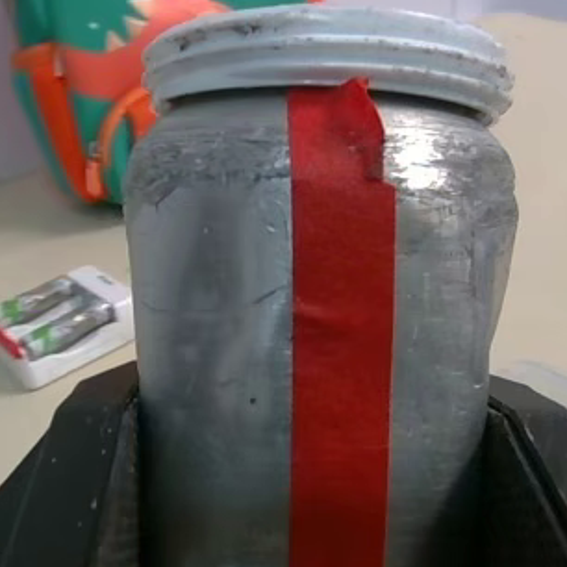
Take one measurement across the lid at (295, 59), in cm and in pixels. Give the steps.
Actual span ≈ 3.8 cm
Edge pixels: (145, 54), (506, 68)
Span in pixels = √((506 - 145)² + (68 - 54)²) = 361 px
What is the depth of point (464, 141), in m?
0.073
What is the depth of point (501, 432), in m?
0.075
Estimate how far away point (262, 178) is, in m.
0.069
